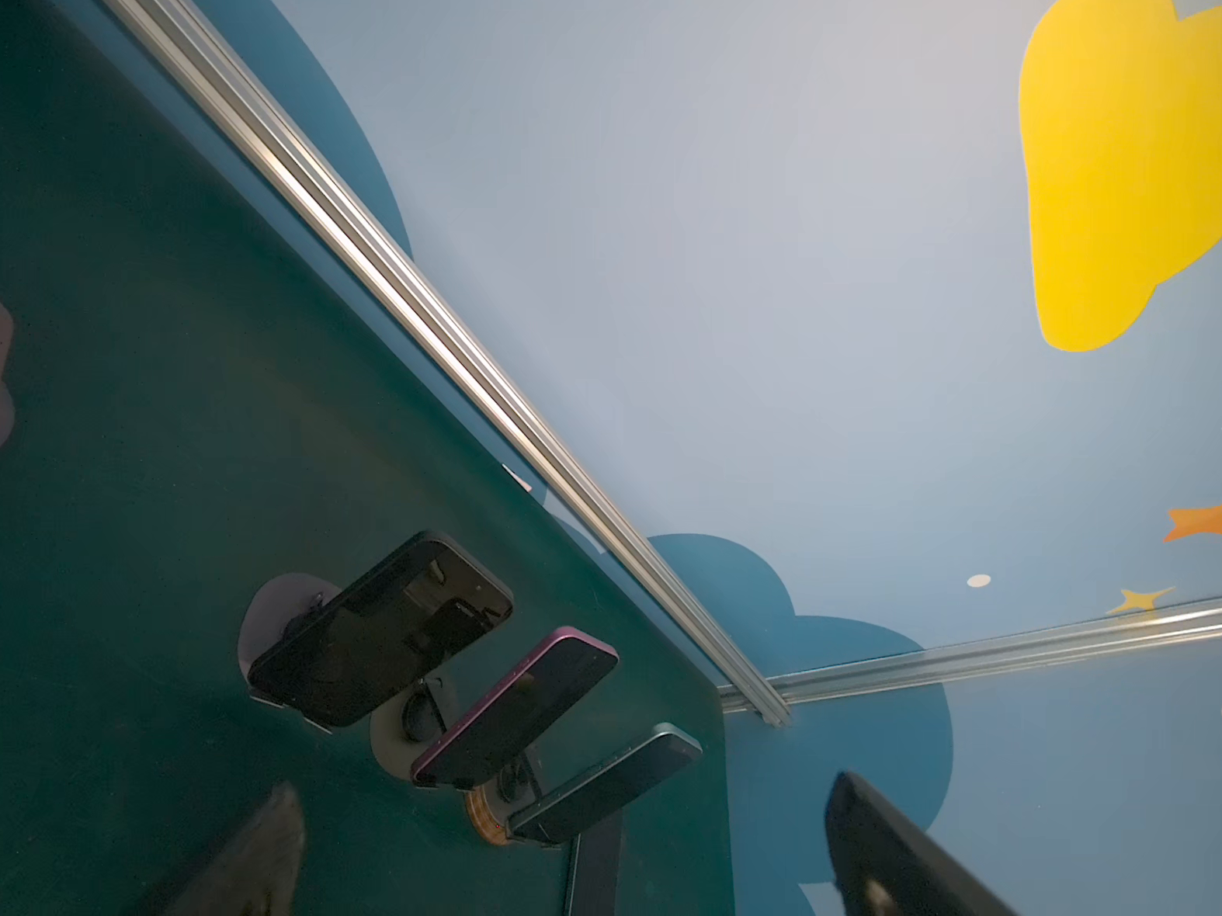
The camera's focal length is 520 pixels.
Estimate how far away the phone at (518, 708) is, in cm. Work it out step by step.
Physical span ≈ 14.5 cm
Edges: (438, 784), (594, 639)
Span in pixels = √((594 - 438)² + (784 - 639)²) = 213 px
Distance from the camera = focal length × physical span / span in pixels = 520 × 14.5 / 213 = 35.4 cm
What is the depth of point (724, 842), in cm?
74.8
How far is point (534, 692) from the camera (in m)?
0.332
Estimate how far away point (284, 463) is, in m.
0.379
